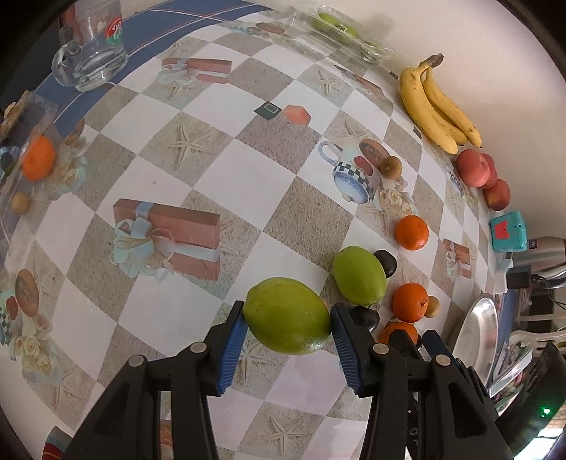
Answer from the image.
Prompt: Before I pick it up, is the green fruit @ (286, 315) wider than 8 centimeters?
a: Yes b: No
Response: b

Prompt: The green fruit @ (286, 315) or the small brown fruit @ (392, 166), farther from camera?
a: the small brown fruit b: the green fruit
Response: a

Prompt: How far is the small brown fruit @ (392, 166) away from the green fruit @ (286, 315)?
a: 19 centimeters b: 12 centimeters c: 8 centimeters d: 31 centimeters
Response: a

